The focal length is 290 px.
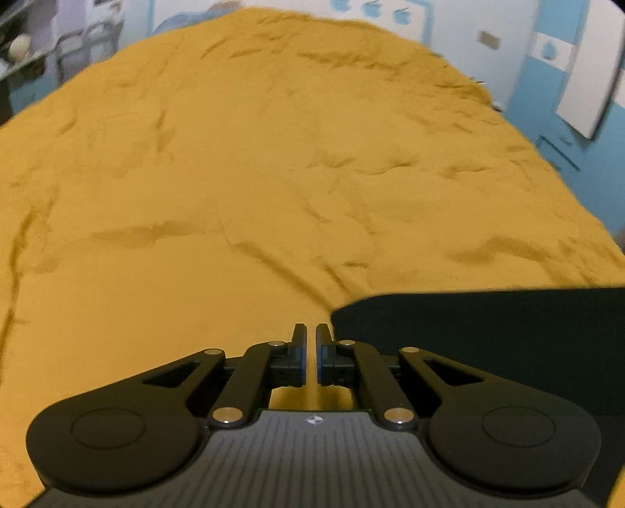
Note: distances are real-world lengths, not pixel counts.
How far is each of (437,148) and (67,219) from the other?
20.03 inches

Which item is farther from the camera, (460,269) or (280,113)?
(280,113)

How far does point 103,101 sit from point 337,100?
503mm

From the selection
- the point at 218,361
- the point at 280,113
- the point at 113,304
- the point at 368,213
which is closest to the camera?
the point at 218,361

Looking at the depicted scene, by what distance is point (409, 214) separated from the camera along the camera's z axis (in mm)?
285

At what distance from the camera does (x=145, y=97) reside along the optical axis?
1.490 ft

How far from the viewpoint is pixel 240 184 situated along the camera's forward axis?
0.279m

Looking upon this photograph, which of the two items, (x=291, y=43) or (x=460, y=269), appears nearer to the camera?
(x=460, y=269)

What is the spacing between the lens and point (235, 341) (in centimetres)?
16.7

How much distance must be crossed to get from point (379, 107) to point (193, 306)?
527 mm

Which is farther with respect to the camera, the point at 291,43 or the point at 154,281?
the point at 291,43

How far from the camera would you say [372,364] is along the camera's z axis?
86 millimetres

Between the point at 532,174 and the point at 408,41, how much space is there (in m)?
0.941

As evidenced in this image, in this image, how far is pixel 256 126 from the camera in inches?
15.33

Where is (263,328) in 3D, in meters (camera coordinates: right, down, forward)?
(-0.031, 0.042, 0.176)

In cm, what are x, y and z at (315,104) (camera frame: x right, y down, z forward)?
(0.5, -29.3, 48.7)

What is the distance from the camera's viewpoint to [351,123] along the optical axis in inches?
17.21

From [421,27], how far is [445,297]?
6.067 feet

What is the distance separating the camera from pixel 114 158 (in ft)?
0.948

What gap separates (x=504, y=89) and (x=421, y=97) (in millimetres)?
1693

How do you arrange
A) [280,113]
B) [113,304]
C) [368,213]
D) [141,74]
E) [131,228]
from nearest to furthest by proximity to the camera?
1. [113,304]
2. [131,228]
3. [368,213]
4. [280,113]
5. [141,74]

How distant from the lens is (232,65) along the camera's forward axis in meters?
0.671

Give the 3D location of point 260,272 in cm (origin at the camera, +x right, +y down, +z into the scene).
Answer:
(-3.7, 0.8, 20.6)
